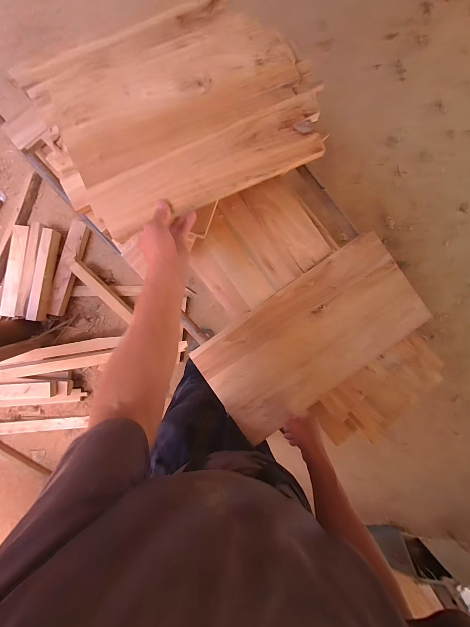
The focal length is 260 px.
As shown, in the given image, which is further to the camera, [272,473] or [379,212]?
[379,212]

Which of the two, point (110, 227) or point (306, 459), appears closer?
point (110, 227)

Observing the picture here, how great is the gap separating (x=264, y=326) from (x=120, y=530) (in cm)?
54.1

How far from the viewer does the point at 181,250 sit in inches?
17.63

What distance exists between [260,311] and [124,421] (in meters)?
0.460

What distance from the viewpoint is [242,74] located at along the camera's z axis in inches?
18.38

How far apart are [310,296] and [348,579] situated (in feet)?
1.784

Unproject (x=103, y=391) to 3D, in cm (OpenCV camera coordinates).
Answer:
(-16.5, 9.8, 33.0)

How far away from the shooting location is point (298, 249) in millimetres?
700

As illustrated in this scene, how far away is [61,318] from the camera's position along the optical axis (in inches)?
47.39

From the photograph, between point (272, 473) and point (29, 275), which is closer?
point (272, 473)

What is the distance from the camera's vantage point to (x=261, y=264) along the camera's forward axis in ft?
2.294

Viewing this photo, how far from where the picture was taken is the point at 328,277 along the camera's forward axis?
2.309 ft

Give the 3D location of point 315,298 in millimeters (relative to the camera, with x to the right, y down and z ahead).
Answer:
(214, -39, 697)

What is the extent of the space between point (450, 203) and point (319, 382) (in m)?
1.433

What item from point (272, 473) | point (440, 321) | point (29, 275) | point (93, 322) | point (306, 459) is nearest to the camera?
point (272, 473)

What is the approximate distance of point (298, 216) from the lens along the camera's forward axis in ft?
2.320

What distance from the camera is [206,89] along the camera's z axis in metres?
0.463

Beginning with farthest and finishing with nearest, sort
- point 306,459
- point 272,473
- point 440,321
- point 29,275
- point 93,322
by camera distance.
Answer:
1. point 440,321
2. point 93,322
3. point 29,275
4. point 306,459
5. point 272,473

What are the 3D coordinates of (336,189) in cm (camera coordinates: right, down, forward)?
(54.3, -66.2, 139.6)

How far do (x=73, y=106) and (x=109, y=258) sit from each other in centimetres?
83.5

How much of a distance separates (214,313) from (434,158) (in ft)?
4.754

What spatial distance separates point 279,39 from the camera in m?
0.474
